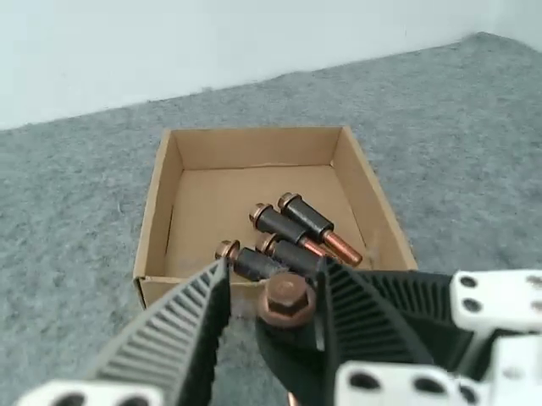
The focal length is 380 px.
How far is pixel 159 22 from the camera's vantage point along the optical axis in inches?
15.14

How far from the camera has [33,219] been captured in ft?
0.83

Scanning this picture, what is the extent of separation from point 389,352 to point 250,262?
6.14 inches

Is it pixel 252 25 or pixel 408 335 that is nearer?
pixel 408 335

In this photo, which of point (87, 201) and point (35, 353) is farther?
point (87, 201)

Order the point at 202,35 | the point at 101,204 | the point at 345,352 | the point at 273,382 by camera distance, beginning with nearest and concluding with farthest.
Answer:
the point at 345,352 < the point at 273,382 < the point at 101,204 < the point at 202,35

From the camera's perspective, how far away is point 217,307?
0.351 feet

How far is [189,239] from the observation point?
258 mm

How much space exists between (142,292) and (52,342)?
5.3 cm

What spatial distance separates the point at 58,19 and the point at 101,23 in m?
0.04

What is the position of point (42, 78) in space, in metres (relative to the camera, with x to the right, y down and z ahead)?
(-0.221, -0.123, 0.370)

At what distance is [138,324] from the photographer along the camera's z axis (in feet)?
0.30

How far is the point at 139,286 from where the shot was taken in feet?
0.64

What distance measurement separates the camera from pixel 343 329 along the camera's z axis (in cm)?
8.3

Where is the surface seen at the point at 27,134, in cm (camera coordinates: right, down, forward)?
(-20.1, -5.9, 31.6)

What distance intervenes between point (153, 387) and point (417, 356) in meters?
0.05

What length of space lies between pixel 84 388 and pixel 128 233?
0.604 ft

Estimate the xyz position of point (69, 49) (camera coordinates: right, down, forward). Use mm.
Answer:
(-193, -149, 366)

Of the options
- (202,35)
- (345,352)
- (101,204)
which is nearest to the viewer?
(345,352)

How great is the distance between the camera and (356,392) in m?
0.06

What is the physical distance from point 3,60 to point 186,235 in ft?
0.84

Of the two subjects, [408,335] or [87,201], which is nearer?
[408,335]

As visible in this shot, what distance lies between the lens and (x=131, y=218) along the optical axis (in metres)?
0.26
